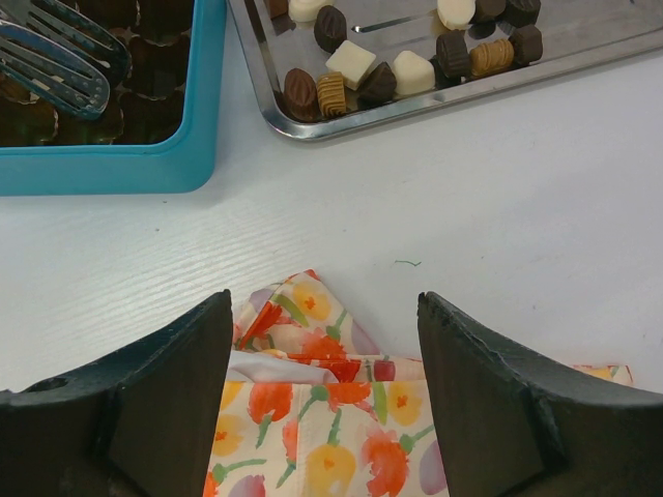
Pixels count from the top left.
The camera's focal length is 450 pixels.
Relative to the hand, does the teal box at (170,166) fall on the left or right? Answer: left
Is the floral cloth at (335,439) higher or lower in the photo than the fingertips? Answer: lower
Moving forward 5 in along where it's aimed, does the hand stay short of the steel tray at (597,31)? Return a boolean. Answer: true
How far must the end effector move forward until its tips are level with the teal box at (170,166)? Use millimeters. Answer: 134 mm
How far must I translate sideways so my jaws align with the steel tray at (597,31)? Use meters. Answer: right: 0.21 m
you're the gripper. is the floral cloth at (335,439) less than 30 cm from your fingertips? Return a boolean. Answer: true
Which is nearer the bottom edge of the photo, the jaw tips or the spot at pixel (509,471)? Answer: the spot at pixel (509,471)
